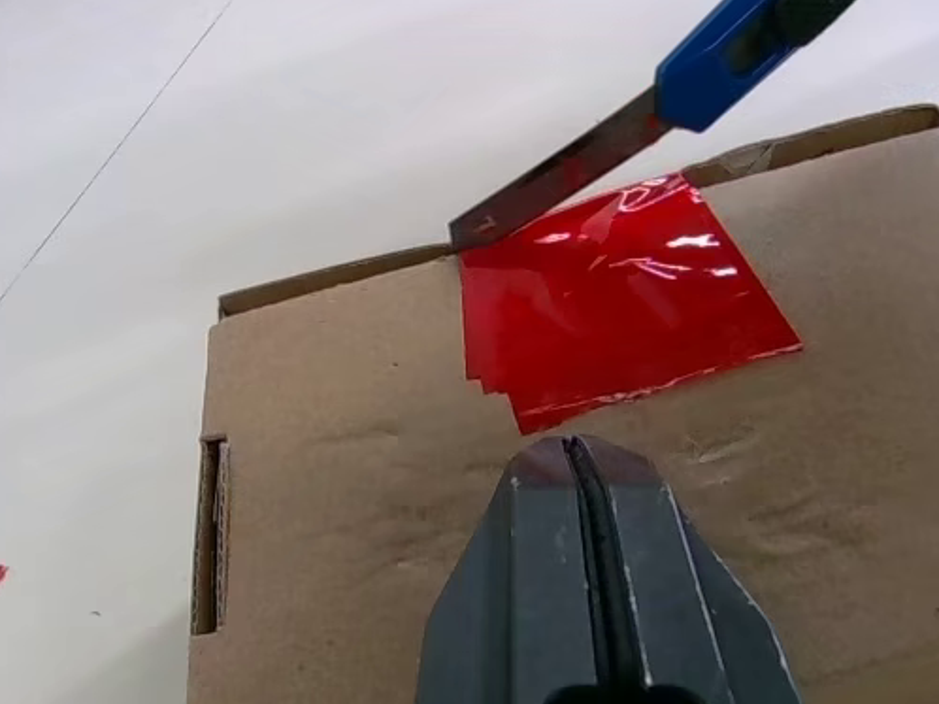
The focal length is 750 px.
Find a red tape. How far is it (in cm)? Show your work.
Location: (621, 297)
Endpoints: (465, 346), (744, 257)
Apparent size = √((744 − 465)² + (346 − 257)²) = 293 px
Actual size ≈ 5.1 cm
Depth = focal length × actual size / apparent size = 750 × 5.1 / 293 = 13.1 cm
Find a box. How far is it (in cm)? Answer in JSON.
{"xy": [906, 482], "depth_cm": 9.8}
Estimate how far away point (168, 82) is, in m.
0.377
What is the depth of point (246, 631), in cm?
9.9
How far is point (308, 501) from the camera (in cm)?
11.2
